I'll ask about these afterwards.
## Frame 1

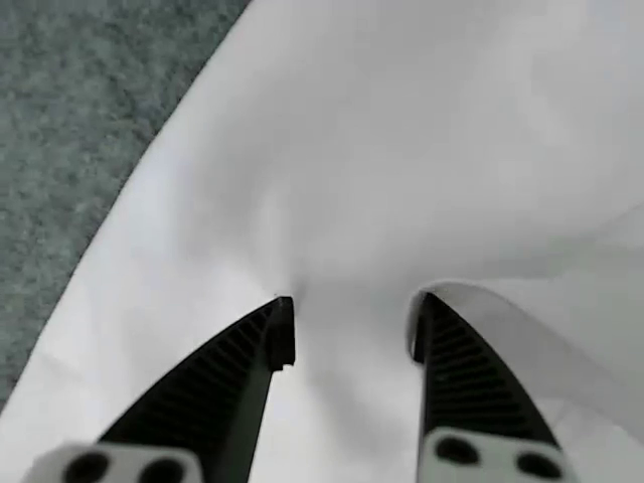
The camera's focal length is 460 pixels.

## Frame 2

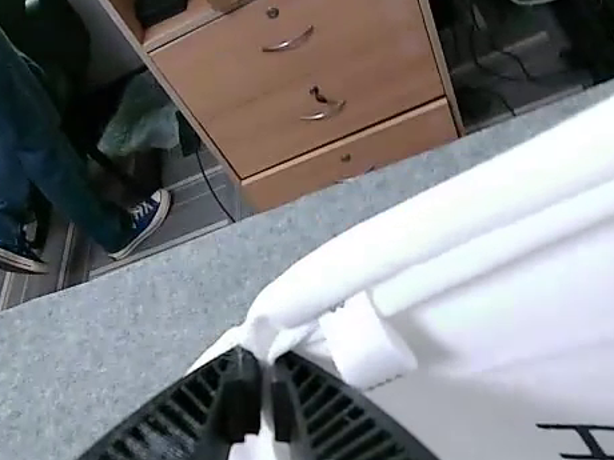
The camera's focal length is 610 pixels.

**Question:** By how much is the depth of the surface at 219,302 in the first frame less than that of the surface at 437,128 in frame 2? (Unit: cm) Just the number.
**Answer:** 112.9

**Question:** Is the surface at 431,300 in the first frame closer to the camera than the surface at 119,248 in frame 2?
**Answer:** Yes

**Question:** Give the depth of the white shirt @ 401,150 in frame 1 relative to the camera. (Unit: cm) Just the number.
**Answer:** 13.6

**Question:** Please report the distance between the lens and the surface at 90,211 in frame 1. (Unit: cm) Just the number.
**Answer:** 14.5

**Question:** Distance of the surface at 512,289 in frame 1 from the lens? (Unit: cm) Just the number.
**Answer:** 14.3

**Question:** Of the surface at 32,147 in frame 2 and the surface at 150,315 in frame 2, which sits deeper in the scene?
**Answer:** surface at 32,147 in frame 2

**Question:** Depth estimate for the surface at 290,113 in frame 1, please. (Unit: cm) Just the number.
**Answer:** 13.3

